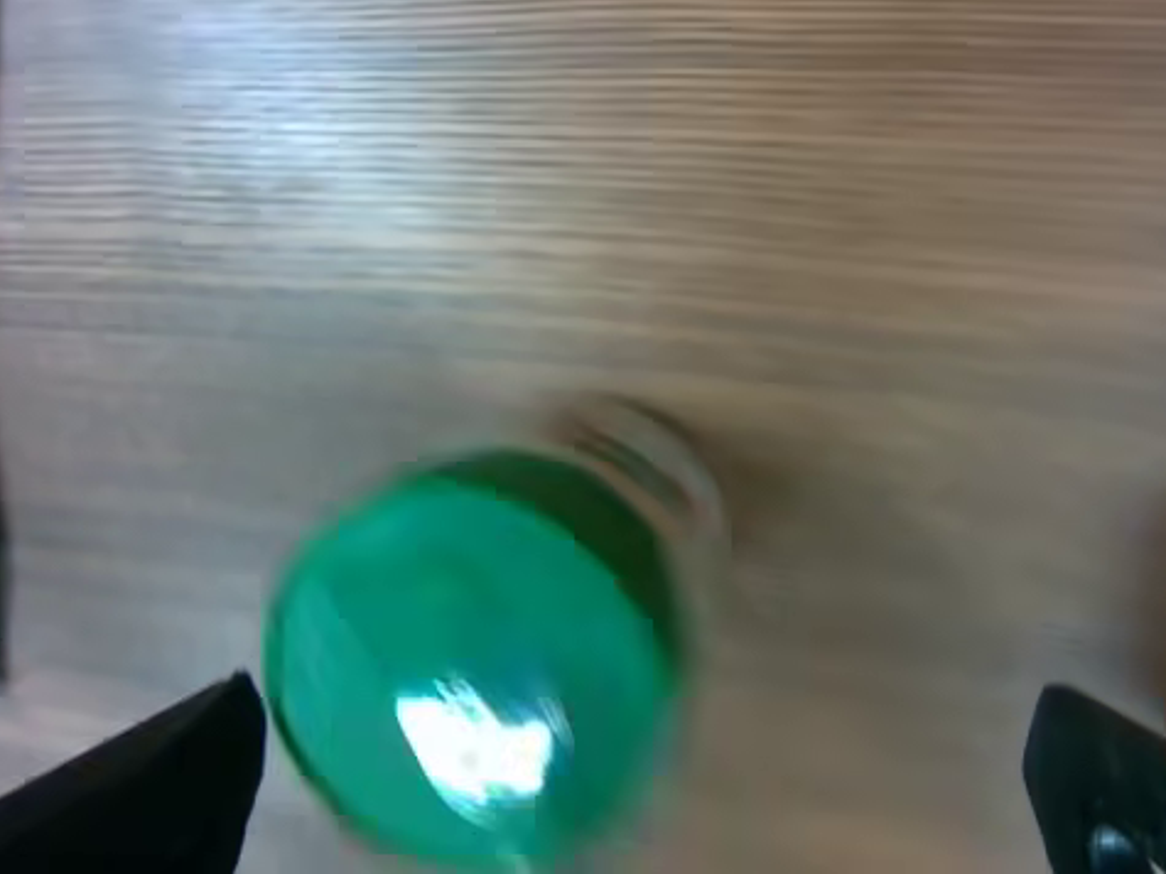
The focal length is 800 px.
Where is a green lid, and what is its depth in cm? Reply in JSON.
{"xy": [474, 644], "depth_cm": 11.4}
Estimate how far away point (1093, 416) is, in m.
0.173
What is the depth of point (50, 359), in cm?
21.9
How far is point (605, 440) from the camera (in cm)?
19.4
